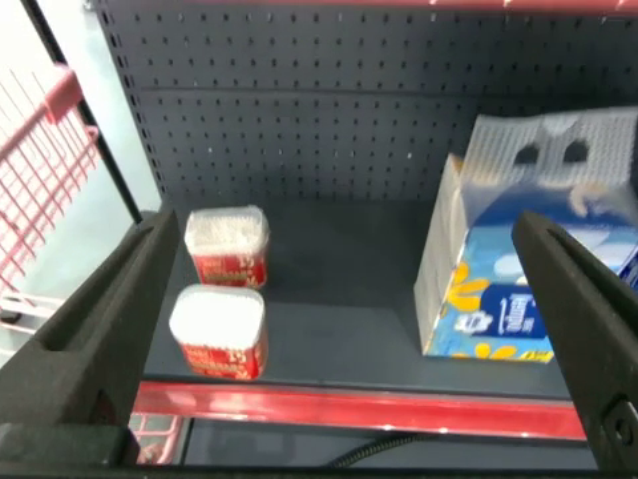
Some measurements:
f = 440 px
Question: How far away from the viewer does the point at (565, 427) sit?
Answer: around 18.1 inches

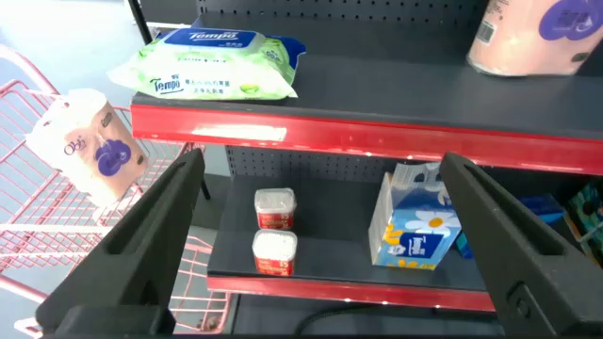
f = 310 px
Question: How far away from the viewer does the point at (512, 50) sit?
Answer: around 15.9 inches

